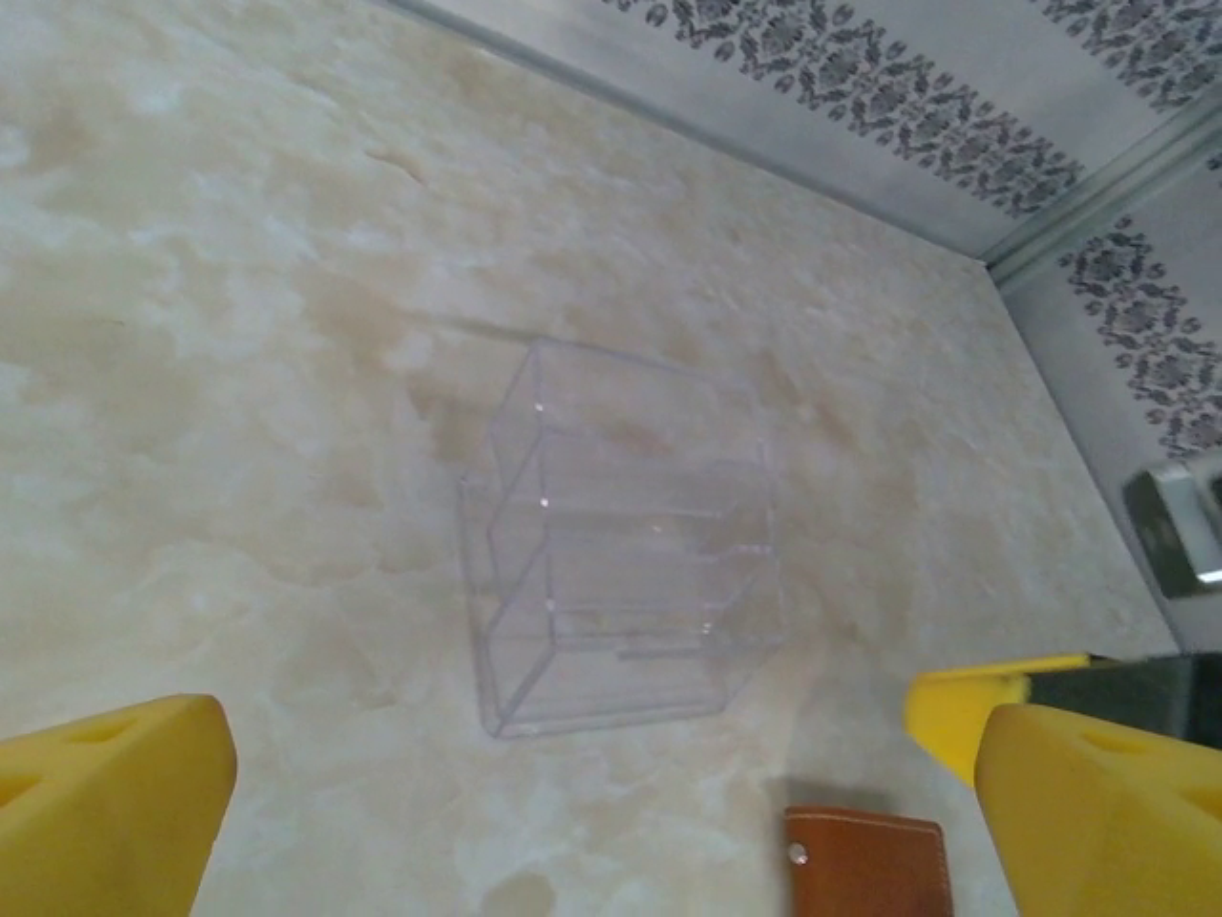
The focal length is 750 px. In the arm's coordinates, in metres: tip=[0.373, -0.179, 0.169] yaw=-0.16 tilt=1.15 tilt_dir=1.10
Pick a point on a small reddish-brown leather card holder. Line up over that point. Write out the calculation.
Small reddish-brown leather card holder: at (860, 864)
Where the gripper would land: (280, 862)
Error right in the image ≈ 0.203 m
Error up in the image ≈ 0.011 m
Image right, in the arm's axes = (cos(yaw), sin(yaw)) = (cos(-0.16), sin(-0.16)) = (0.987, -0.159)
Image up, in the arm's axes = (-sin(yaw), cos(yaw)) = (0.159, 0.987)
Move = error right × image right + error up × image up = 0.203 × (0.987, -0.159) + 0.011 × (0.159, 0.987) = (0.202, -0.021) m
New position = tip + move = (0.373, -0.179) + (0.202, -0.021) = (0.575, -0.200) m
Distance to move = √(0.202² + (-0.021)²) = 0.203 m
Already lined up (within 0.02 m)? 0.203 ≥ 0.02, so no
